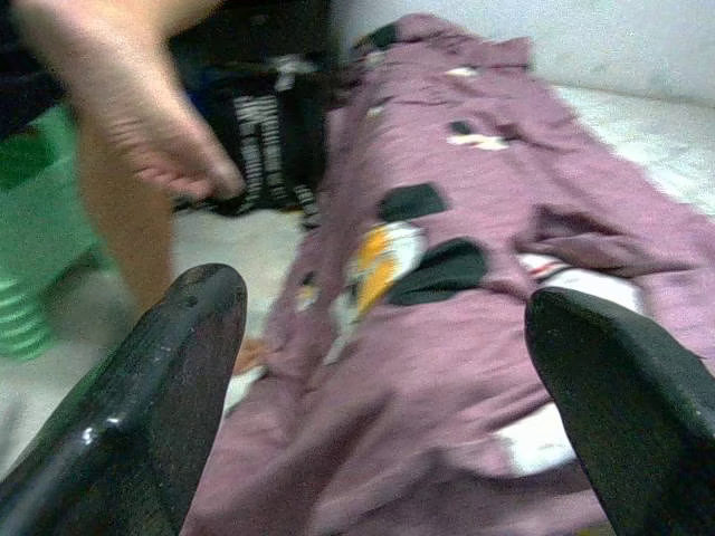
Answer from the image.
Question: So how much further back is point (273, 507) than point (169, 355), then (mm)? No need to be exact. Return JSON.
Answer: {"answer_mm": 348}

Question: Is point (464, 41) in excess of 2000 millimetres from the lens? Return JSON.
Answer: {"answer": false}

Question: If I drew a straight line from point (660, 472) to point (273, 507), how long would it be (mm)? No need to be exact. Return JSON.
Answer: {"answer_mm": 417}

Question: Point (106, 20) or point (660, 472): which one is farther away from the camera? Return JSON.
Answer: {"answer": "point (106, 20)"}

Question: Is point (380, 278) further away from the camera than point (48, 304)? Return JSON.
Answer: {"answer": false}

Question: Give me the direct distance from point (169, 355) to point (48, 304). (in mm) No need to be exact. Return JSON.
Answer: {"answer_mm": 1016}

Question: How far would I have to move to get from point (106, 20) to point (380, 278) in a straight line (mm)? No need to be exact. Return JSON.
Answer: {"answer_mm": 363}

